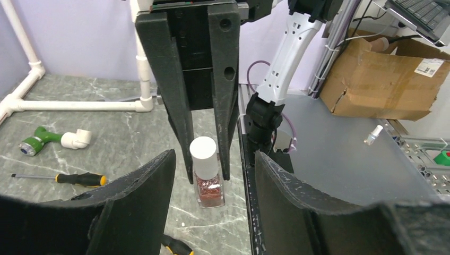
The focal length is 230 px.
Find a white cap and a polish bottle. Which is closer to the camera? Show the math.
White cap: at (202, 148), depth ~ 13.5 cm
Polish bottle: at (208, 181), depth ~ 15.7 cm
Comparison: 13.5 < 15.7
Answer: white cap
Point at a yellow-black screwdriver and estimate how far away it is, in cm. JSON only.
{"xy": [89, 180], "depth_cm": 47.7}
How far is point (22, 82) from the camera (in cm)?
68.9
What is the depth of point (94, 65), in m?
0.784
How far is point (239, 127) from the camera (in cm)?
69.3
